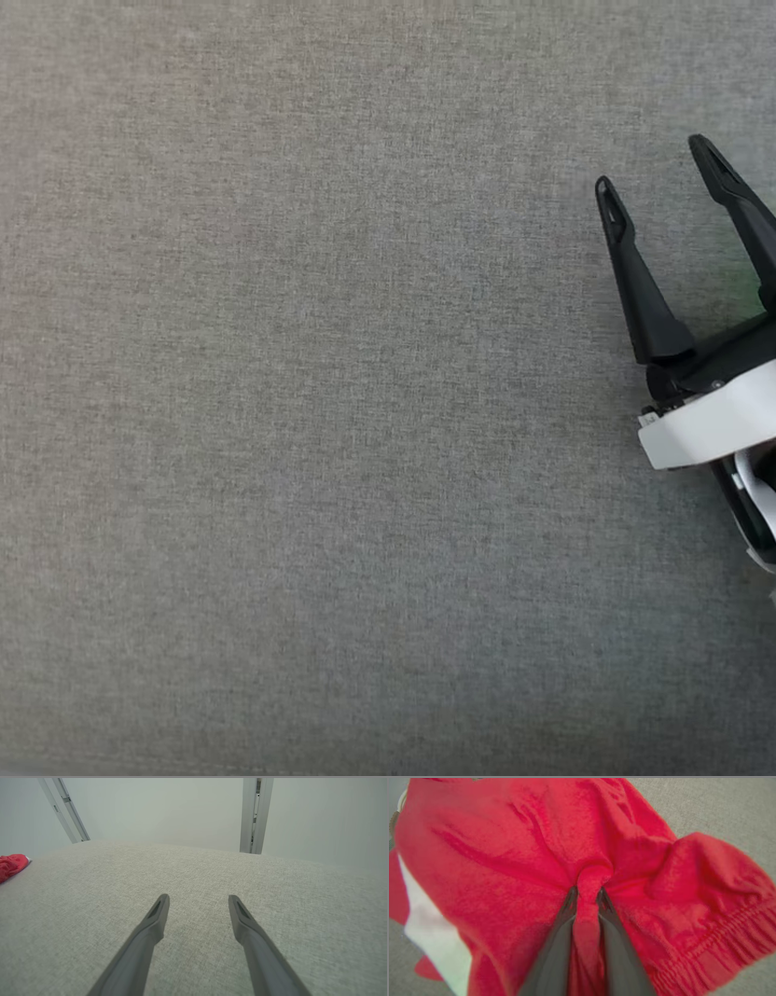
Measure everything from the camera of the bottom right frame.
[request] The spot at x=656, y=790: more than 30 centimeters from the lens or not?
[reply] No.
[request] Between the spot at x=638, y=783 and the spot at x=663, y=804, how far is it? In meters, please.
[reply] About 0.029 meters.
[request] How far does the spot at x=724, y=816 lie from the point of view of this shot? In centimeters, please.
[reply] About 11.5 centimeters.
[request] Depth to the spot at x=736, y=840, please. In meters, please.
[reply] About 0.108 meters.
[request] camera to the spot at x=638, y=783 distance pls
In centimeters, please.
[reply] About 12.6 centimeters.
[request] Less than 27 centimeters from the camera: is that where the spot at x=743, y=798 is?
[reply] Yes.
